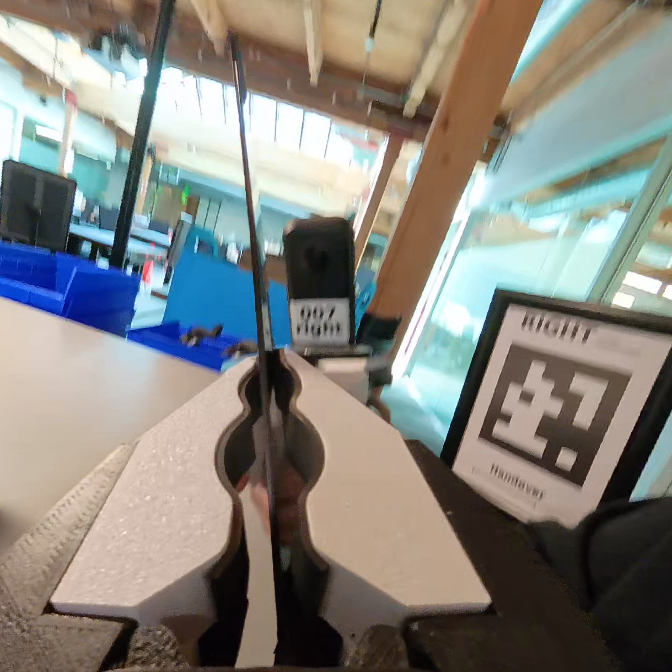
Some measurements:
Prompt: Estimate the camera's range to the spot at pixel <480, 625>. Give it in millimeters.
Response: 59 millimeters

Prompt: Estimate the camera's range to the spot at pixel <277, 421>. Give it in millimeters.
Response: 134 millimeters

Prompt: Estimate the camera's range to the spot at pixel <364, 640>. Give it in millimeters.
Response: 55 millimeters

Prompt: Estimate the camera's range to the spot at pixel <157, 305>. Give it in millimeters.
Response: 1683 millimeters

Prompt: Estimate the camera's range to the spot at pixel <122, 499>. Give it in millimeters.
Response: 73 millimeters

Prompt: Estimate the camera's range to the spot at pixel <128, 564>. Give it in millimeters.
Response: 61 millimeters

